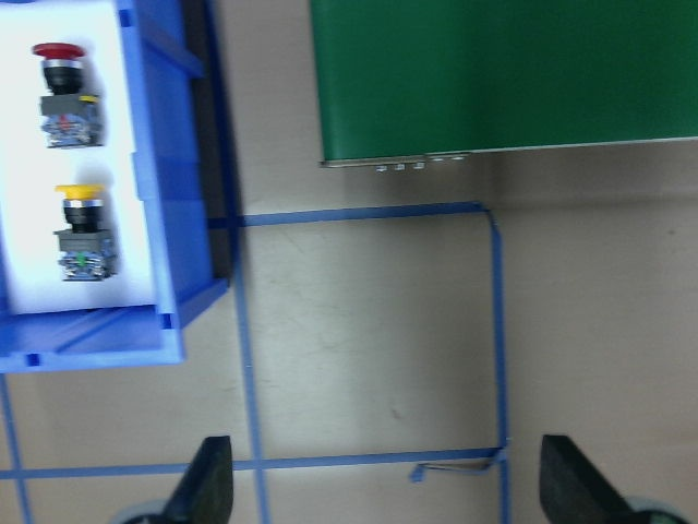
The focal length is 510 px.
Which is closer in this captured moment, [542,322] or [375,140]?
[375,140]

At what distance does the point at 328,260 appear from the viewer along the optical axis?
1.526ft

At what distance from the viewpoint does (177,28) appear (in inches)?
16.13

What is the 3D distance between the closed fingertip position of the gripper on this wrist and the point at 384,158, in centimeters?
25.9

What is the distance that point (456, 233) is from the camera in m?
0.461

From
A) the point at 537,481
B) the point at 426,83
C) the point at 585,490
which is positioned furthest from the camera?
the point at 537,481

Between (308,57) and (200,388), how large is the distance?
32.0cm

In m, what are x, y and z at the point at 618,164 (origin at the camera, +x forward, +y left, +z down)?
(0.451, -0.238, -0.089)

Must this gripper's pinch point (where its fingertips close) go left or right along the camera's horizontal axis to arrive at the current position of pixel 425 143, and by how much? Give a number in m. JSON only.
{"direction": "right", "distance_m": 0.043}

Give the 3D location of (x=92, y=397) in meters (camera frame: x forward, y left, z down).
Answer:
(0.486, 0.250, 0.129)

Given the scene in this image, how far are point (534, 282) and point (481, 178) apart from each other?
0.355 feet

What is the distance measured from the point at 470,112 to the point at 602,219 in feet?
0.582

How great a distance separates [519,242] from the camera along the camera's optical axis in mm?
462

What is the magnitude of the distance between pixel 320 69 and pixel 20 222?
291 mm

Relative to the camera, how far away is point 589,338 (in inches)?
18.71

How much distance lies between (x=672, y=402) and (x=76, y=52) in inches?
23.92

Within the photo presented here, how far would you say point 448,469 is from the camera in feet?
1.624

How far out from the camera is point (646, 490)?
19.62 inches

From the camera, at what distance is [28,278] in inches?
17.36

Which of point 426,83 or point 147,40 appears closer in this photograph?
point 147,40

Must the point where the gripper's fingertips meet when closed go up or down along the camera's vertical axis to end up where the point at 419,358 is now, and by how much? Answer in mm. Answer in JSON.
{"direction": "down", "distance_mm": 32}

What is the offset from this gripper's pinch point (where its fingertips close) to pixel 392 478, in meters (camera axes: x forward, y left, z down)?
(0.336, -0.027, 0.153)

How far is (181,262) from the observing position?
1.250 ft

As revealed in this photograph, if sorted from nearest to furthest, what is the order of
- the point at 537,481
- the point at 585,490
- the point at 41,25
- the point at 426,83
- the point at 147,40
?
the point at 585,490
the point at 147,40
the point at 426,83
the point at 41,25
the point at 537,481

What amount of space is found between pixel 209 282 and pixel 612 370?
15.08 inches

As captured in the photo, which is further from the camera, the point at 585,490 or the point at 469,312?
the point at 469,312

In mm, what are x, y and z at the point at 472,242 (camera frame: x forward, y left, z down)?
(462, -111, -19)
